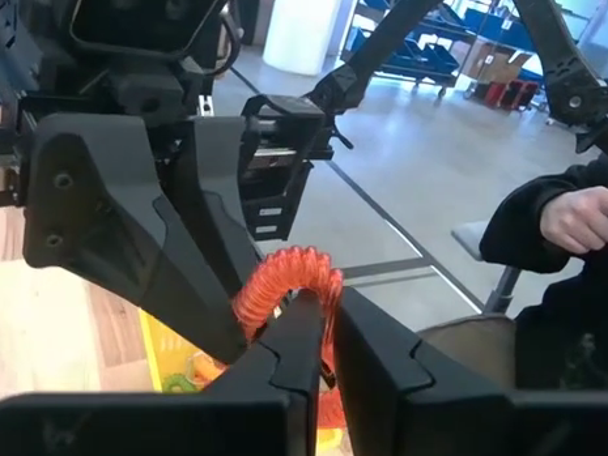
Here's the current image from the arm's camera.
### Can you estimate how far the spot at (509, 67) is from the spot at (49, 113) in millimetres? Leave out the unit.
5906

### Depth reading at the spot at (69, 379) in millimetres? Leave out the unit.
326

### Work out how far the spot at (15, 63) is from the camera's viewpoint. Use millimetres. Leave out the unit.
147

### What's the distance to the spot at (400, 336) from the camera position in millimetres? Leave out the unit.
76

